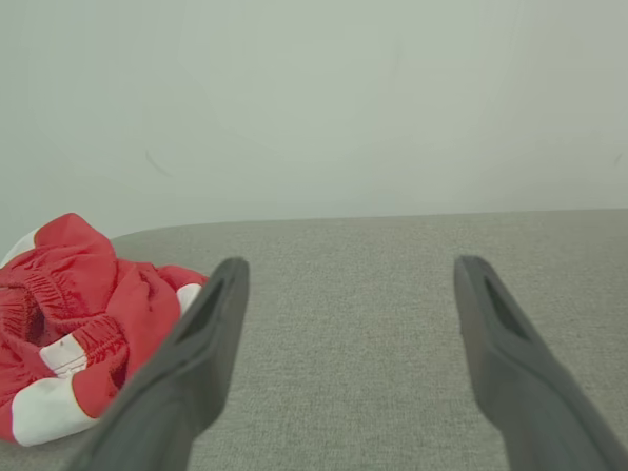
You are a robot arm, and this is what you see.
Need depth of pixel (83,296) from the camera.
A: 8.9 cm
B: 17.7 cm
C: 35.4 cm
C
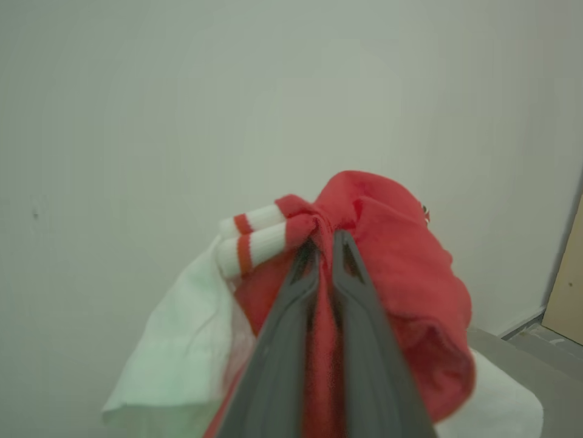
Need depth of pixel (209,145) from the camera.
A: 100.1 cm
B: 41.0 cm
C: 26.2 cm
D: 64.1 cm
B
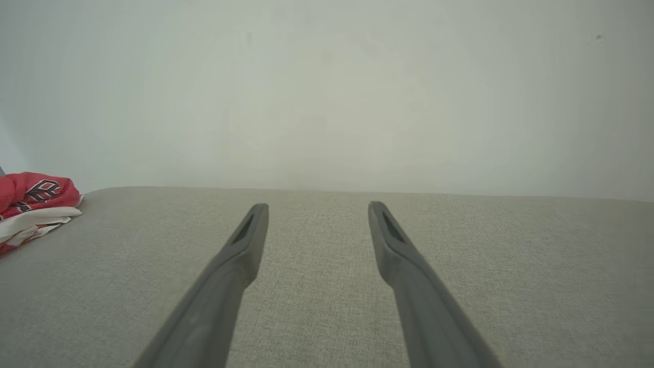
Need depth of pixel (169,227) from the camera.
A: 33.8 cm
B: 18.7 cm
A
